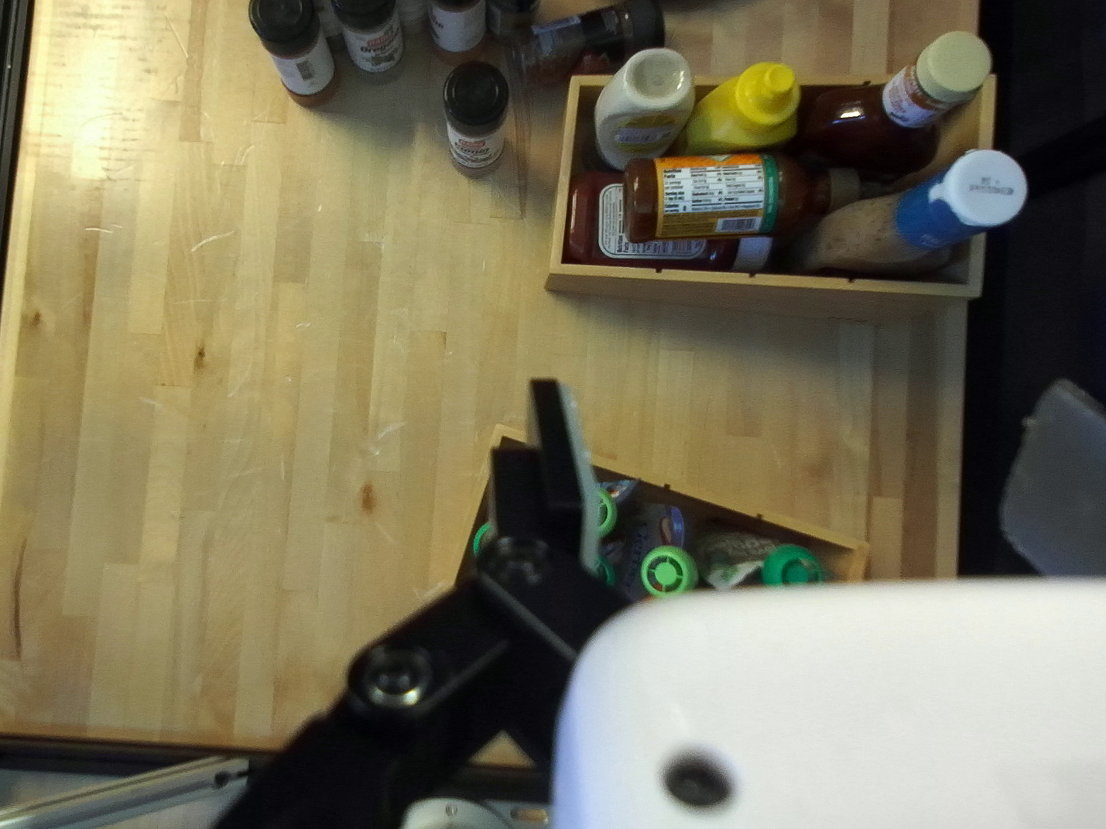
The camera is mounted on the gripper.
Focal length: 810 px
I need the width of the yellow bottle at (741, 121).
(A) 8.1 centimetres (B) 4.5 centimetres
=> B
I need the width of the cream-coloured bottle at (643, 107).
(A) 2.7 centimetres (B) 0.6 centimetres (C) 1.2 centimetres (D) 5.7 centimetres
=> D
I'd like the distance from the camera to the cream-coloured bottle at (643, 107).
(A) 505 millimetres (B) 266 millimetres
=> A
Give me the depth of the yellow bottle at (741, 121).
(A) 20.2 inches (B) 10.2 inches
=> A
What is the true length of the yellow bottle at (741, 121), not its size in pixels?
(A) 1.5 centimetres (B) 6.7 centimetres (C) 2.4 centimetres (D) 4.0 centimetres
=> B
